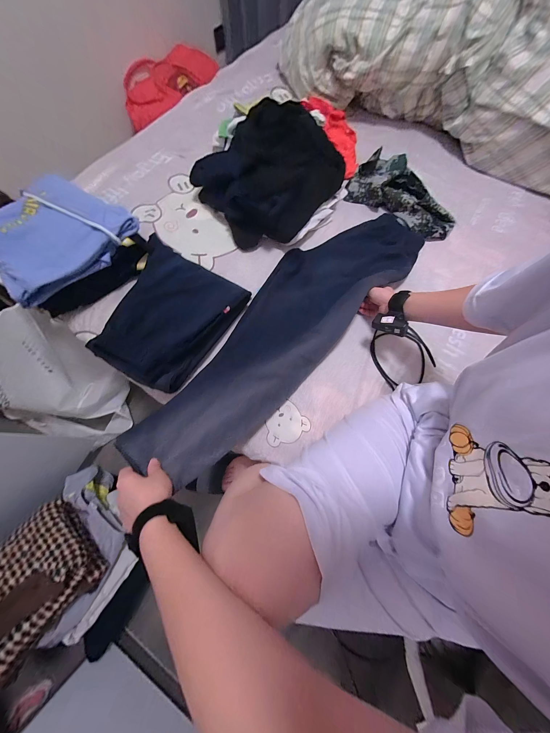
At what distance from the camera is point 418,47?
71.2cm

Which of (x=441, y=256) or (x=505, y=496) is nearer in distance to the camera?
(x=505, y=496)

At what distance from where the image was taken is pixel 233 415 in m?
0.504

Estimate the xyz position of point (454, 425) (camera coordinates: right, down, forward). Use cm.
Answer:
(21.4, 7.1, 28.0)

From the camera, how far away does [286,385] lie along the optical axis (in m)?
0.558

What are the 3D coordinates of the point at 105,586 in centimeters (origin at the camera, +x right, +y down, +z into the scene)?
(-47.9, 62.4, 66.8)

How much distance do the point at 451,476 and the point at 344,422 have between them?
0.551 ft

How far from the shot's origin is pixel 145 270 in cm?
61.9

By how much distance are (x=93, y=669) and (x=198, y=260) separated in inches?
46.38

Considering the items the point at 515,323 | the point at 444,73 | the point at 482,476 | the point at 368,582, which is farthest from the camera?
the point at 444,73

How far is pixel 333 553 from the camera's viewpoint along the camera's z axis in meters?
0.233

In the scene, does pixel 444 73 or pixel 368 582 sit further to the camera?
pixel 444 73

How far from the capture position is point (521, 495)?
207 mm

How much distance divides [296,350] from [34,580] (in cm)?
80.7

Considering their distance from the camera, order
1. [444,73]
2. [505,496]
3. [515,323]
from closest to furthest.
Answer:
[505,496]
[515,323]
[444,73]

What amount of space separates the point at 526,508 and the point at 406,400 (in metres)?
0.209

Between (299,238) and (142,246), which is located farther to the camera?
(299,238)

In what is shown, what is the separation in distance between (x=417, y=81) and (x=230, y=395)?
3.912 feet

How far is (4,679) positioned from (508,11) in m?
2.047

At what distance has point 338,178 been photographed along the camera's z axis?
0.702 metres

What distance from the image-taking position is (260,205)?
0.609m

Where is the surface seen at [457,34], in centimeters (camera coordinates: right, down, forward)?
(53.3, -97.0, 68.9)

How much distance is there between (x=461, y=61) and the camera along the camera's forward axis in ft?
2.299
